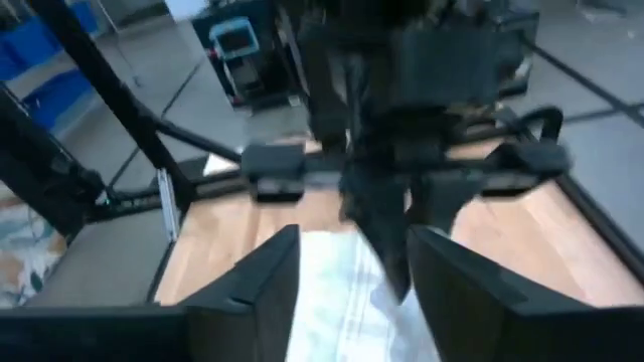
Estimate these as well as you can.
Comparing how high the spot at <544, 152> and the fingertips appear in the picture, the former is higher.
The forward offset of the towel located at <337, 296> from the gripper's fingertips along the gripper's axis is 30.9 centimeters.
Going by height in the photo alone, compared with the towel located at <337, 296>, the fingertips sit higher.
